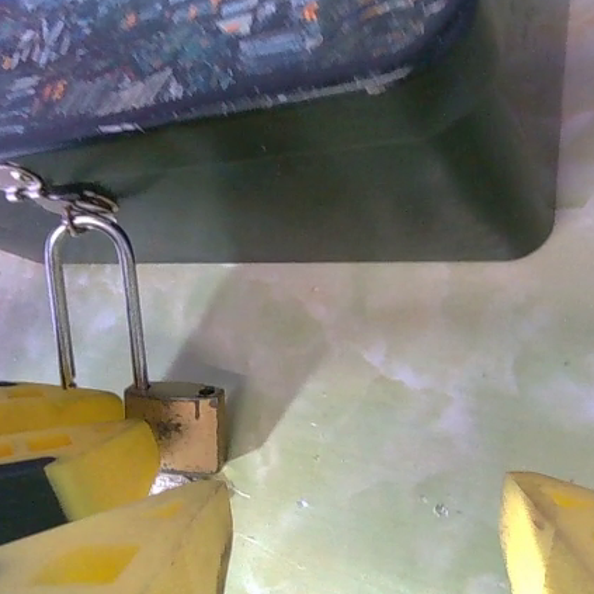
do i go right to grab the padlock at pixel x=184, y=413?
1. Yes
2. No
2
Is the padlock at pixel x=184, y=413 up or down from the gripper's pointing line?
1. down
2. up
1
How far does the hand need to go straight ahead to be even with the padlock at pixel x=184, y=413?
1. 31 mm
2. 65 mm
2
